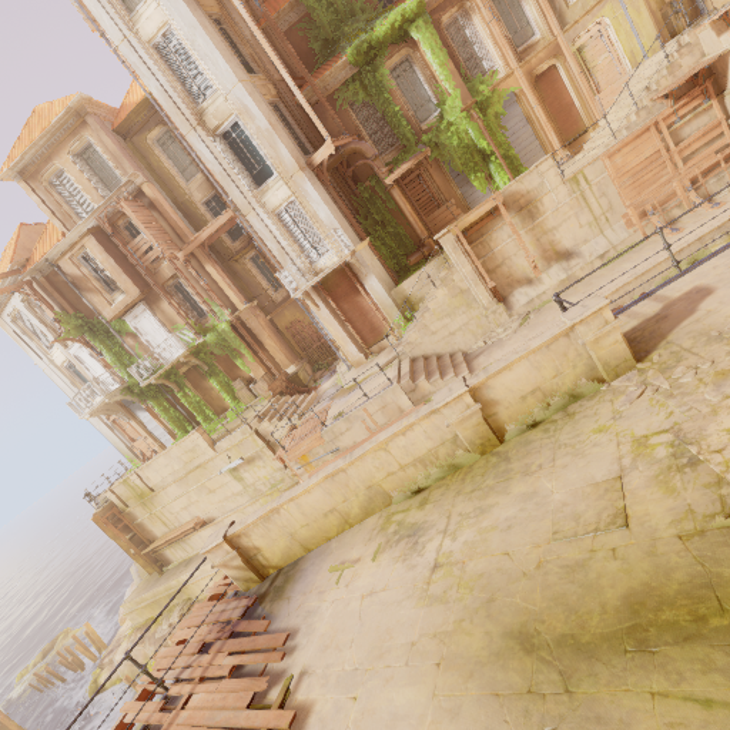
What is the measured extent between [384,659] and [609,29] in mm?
24646

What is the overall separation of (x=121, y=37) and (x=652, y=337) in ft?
73.2

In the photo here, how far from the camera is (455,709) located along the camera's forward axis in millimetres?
3996

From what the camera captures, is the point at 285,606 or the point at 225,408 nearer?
the point at 285,606

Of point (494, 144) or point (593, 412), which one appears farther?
point (494, 144)

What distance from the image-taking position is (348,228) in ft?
67.7

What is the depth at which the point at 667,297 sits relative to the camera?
7904 millimetres

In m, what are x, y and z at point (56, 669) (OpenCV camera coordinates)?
(-22.82, 22.67, 33.94)

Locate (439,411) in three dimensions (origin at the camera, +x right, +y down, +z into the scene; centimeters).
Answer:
(123, 77, 733)

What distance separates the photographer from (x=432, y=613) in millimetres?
5162

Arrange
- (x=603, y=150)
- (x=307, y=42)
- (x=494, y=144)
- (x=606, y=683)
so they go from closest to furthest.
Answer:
(x=606, y=683) < (x=603, y=150) < (x=494, y=144) < (x=307, y=42)

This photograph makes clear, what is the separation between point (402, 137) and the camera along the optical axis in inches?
842

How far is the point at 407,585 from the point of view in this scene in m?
5.88

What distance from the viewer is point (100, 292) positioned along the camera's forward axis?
26238 millimetres

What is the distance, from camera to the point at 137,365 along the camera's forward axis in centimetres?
2774

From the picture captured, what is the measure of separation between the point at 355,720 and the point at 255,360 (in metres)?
23.3

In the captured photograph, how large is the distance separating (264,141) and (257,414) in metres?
11.7

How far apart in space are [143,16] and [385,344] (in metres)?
16.2

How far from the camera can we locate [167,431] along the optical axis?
93.3 ft

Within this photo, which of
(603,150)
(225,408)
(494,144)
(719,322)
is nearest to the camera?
(719,322)

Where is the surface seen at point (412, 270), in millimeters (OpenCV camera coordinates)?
(2303, -4402, 21655)

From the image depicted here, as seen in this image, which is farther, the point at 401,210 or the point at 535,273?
the point at 401,210

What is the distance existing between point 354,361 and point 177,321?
1148cm
